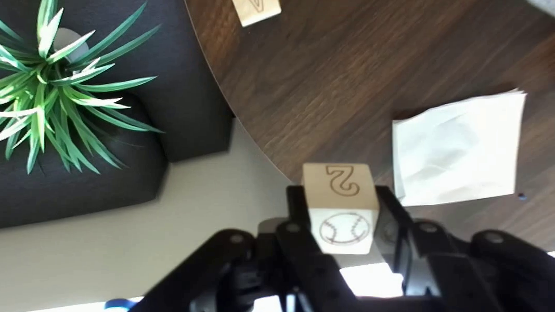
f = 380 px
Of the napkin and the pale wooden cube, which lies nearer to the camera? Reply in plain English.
The pale wooden cube is in front.
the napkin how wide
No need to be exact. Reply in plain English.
I'd put it at 5 inches.
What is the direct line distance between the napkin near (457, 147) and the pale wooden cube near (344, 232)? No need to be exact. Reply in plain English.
They're about 11 inches apart.
